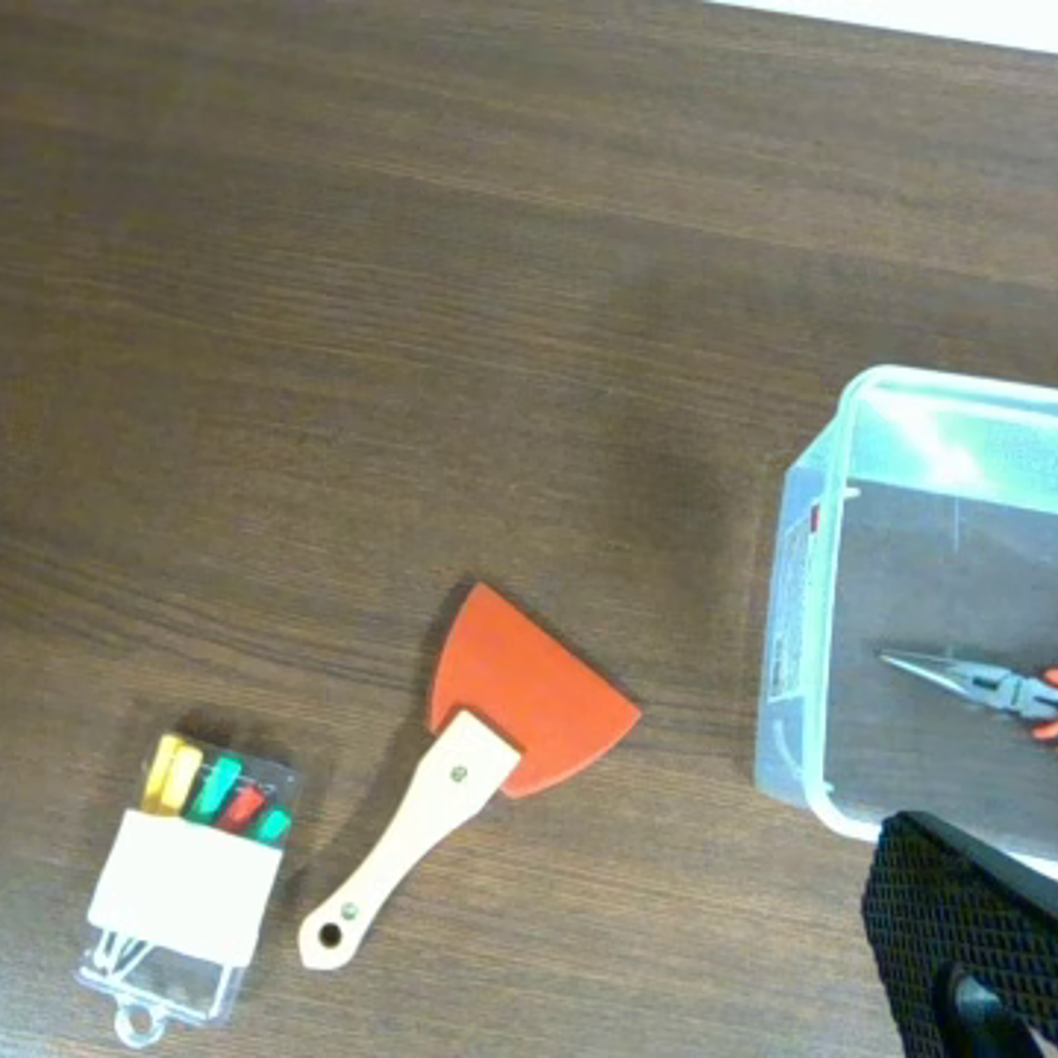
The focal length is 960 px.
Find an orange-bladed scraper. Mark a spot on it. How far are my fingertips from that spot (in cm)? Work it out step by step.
Where the fingertips would meet: at (412, 868), depth ≈ 9.5 cm
Orange-bladed scraper: at (527, 715), depth ≈ 43.9 cm
Forward = object depth - fingertip depth = 43.9 - 9.5 = 34.4 cm
Right of the fingertips ≈ 4.9 cm
Down from the fingertips ≈ 5.1 cm
Distance = √(forward² + right² + down²) = √(34.4² + 4.9² + 5.1²) = 35.1 cm
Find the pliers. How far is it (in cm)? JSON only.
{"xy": [1050, 695], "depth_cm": 43.9}
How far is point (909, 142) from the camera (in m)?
0.52
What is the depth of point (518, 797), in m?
0.44
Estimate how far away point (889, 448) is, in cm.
43.5
